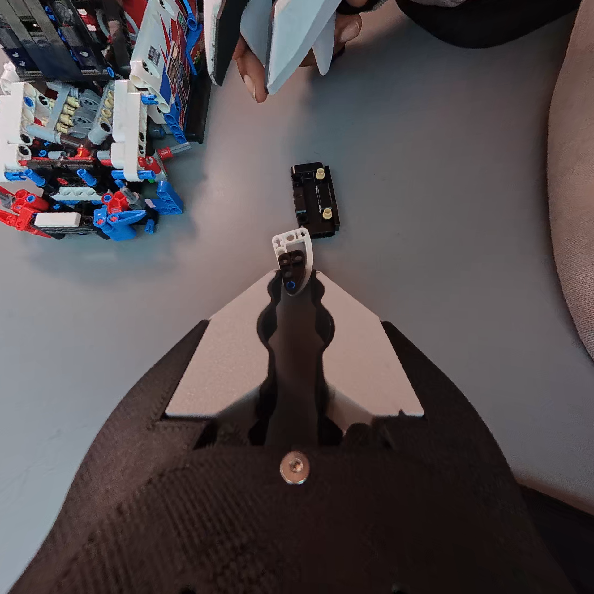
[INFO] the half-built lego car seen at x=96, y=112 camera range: 15.9 centimetres
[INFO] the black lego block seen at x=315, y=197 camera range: 17.2 centimetres
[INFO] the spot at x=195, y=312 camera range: 15.5 centimetres
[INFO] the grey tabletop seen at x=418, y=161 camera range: 18.3 centimetres
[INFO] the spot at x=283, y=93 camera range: 20.7 centimetres
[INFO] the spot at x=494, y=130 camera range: 18.9 centimetres
